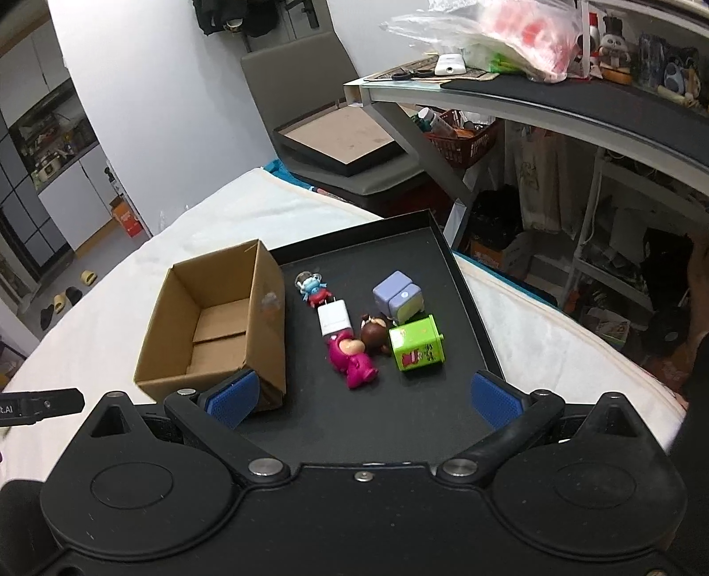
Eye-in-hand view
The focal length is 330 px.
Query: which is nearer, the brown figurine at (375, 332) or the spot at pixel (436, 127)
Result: the brown figurine at (375, 332)
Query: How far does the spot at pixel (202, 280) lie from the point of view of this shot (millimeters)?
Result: roughly 446 millimeters
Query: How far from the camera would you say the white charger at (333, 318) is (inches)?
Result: roughly 16.1 inches
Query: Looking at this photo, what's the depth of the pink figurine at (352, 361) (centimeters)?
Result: roughly 35.0 centimeters
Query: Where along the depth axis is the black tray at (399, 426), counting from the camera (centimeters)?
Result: roughly 31.9 centimeters
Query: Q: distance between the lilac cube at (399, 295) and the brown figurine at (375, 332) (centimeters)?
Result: roughly 5.2 centimeters
